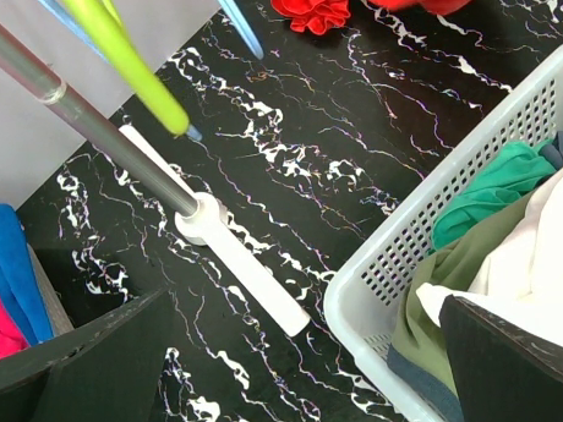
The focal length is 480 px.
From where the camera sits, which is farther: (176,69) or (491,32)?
(176,69)

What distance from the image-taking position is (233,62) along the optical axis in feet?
2.196

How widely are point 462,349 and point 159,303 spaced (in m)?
0.087

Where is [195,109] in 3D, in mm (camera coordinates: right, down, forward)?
(-115, -136, 661)

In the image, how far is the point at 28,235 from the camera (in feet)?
2.211

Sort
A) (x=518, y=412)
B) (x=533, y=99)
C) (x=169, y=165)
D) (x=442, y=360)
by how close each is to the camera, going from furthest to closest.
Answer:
(x=169, y=165), (x=533, y=99), (x=442, y=360), (x=518, y=412)

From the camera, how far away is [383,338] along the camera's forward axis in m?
0.422

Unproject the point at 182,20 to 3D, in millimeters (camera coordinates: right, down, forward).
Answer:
(-136, -264, 688)

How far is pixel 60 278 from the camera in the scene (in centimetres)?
62.8

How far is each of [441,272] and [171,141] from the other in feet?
1.364

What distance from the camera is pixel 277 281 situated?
1.670 feet

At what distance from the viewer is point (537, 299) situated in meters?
0.277

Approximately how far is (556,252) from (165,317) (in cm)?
23.7

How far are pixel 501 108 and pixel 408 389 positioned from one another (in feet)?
0.819

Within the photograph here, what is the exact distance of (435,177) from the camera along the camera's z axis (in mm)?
400

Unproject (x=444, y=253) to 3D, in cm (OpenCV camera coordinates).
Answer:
(13.2, 3.4, 37.6)

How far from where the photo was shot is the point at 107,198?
0.653 metres

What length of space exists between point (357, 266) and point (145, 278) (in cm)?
30.0

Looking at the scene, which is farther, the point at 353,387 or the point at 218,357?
the point at 218,357

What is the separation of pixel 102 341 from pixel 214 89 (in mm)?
595

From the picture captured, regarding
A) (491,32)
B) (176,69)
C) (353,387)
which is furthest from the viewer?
(176,69)

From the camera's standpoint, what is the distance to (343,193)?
54.3 centimetres

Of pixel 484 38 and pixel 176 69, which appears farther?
pixel 176 69
